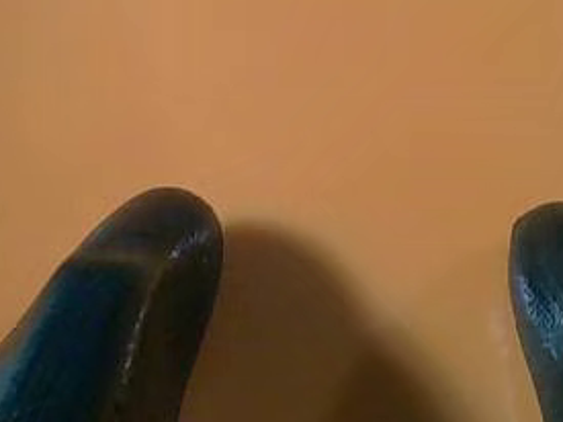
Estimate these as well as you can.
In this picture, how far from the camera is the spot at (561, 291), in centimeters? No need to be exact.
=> 9 cm
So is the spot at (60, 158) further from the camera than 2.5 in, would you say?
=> yes
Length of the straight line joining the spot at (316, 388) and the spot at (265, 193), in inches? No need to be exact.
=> 1 in
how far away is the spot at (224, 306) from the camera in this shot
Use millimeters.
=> 103 mm
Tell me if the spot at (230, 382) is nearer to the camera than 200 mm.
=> yes
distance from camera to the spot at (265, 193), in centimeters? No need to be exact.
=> 11 cm
